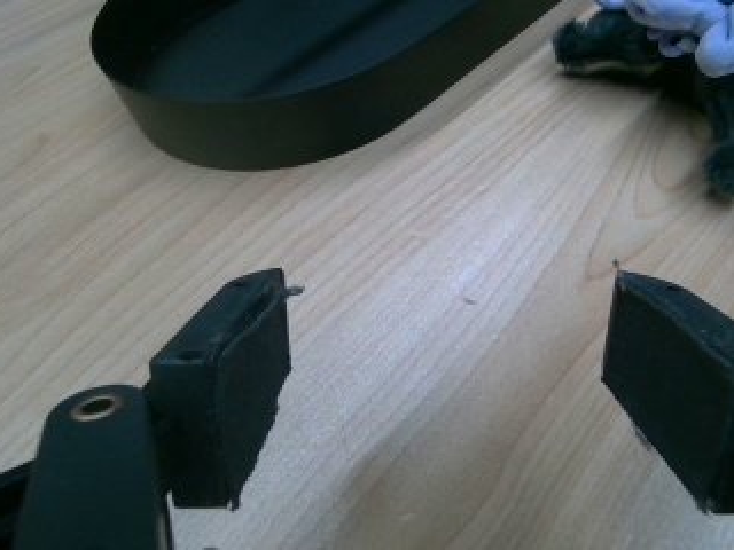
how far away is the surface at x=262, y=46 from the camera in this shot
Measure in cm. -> around 23.9 cm
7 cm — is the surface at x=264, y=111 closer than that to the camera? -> no
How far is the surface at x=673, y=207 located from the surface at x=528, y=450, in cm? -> around 9.5 cm
